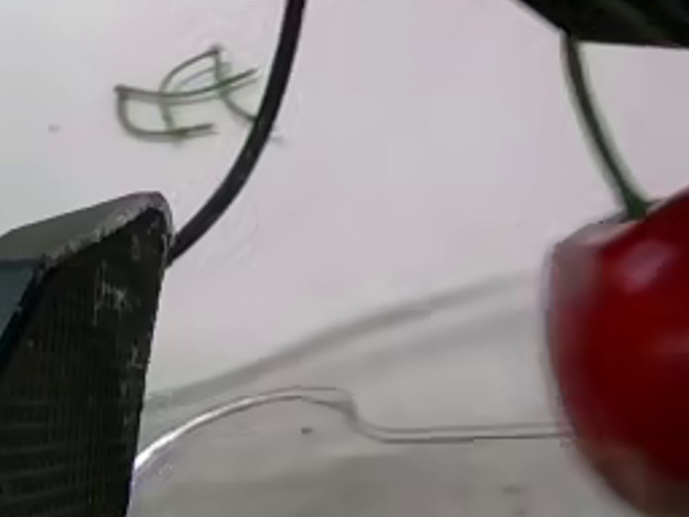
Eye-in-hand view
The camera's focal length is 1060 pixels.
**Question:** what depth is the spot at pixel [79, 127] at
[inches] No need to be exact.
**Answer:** 15 in or so.

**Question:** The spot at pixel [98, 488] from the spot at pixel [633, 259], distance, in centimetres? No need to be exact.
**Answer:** About 4 cm apart.

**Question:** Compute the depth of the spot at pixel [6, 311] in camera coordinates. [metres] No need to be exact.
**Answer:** Roughly 0.07 m.

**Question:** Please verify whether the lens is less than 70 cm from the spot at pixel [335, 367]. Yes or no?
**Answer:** yes

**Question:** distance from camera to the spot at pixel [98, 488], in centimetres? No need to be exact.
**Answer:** 8 cm or so.

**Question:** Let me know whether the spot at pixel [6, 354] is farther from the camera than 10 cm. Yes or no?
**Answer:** no

